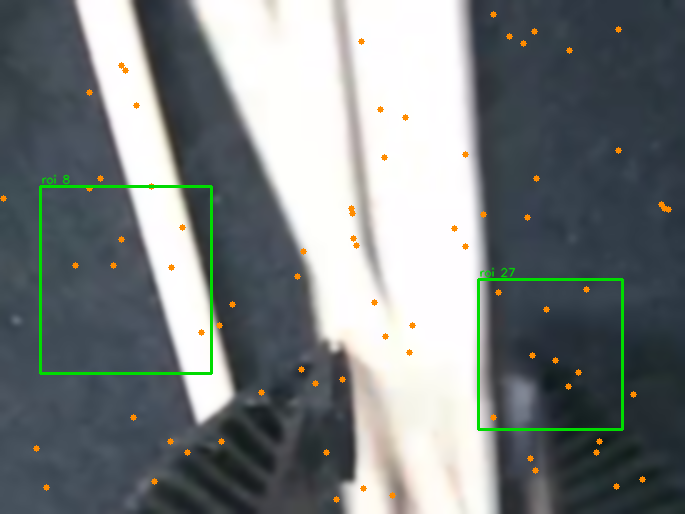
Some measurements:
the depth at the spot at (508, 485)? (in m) approx. 0.14 m
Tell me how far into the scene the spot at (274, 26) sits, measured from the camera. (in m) approx. 0.12 m
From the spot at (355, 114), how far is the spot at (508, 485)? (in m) approx. 0.06 m
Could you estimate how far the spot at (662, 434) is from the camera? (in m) approx. 0.14 m
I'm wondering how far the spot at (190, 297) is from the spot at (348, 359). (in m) approx. 0.02 m
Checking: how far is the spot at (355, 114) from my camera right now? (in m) approx. 0.12 m
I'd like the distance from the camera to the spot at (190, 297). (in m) approx. 0.13 m
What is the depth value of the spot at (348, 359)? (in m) approx. 0.13 m
